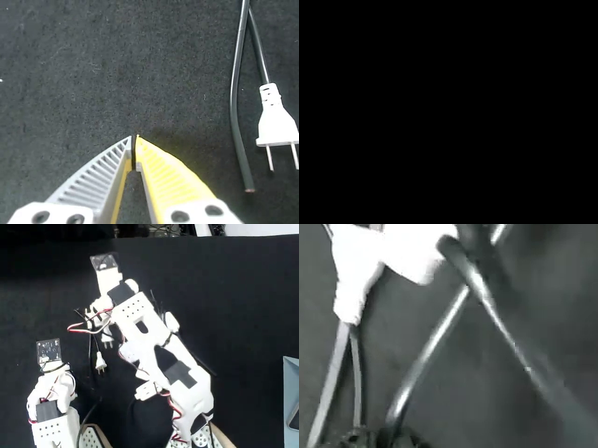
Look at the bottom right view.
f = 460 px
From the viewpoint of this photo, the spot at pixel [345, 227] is 20.8 cm away.
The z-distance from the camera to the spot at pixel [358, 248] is 20.7 cm.
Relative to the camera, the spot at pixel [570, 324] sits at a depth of 21.2 cm.
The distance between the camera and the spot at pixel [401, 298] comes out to 21.5 cm.
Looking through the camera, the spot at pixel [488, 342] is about 21.4 cm away.
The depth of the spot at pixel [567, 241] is 20.9 cm.
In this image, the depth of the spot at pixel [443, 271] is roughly 21.3 cm.
